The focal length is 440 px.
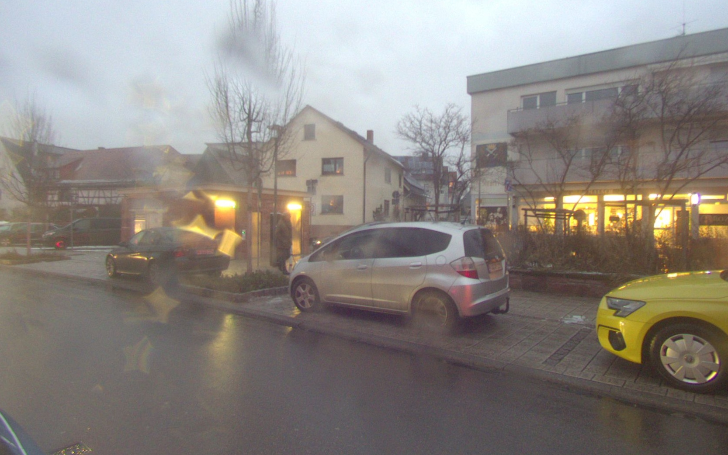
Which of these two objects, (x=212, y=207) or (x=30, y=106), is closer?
(x=212, y=207)

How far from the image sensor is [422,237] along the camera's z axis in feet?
25.0

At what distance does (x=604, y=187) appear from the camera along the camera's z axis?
863 inches

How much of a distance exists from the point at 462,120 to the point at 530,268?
14.1 ft

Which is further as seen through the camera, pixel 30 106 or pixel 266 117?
pixel 30 106

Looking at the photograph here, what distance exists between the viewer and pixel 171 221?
59.1ft

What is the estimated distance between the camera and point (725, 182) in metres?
19.3

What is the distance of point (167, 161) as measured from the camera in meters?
48.8

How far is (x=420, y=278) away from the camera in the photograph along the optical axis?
19.9ft

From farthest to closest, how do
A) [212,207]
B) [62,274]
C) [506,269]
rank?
[212,207], [62,274], [506,269]

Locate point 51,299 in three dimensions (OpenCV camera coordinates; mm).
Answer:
(-6538, 1451, 9047)

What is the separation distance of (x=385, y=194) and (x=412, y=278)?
30.2m

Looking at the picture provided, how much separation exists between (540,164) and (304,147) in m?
16.4

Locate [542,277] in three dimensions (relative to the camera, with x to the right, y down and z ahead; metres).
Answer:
(3.66, 0.99, 9.04)

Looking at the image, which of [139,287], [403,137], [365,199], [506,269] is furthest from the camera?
[365,199]

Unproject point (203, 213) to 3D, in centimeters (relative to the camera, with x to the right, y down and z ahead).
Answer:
(-620, -54, 1677)

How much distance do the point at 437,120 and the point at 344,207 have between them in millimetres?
19309

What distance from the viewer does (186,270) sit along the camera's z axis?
34.0ft

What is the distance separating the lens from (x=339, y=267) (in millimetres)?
6923

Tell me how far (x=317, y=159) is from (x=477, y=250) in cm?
2656

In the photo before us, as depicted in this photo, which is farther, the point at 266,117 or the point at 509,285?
the point at 266,117

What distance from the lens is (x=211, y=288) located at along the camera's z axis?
9224 millimetres

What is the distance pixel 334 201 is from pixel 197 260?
955 inches
